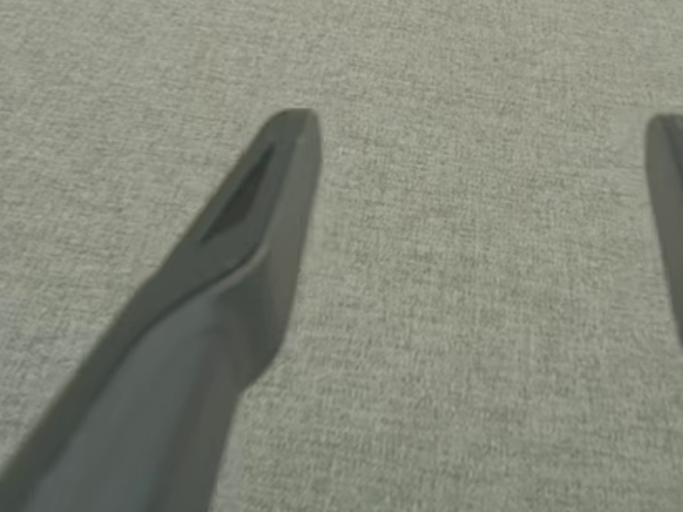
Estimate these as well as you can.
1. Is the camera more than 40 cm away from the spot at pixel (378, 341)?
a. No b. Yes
a
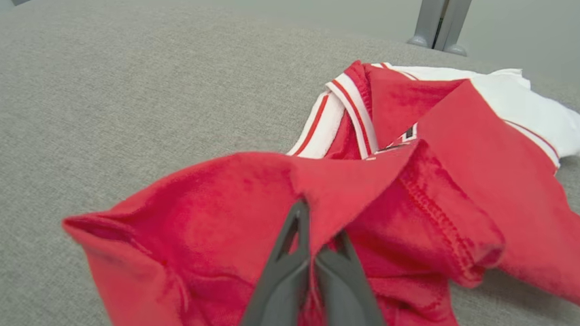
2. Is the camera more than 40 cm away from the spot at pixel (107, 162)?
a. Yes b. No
b
